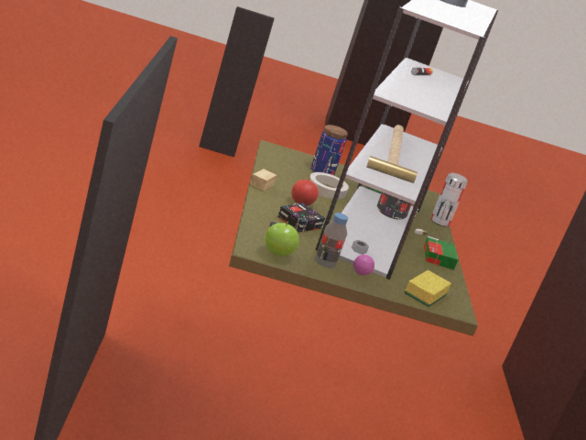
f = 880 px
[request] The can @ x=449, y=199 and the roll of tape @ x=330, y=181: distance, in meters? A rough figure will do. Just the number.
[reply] 0.3
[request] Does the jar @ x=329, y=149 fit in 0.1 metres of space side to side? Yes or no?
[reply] yes
